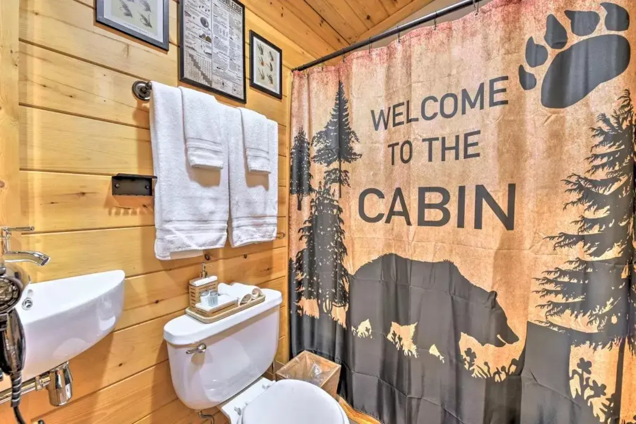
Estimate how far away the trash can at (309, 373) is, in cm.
138.2
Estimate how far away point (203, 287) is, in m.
1.040
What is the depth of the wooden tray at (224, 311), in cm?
98.4
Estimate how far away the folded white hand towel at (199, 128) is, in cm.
97.9
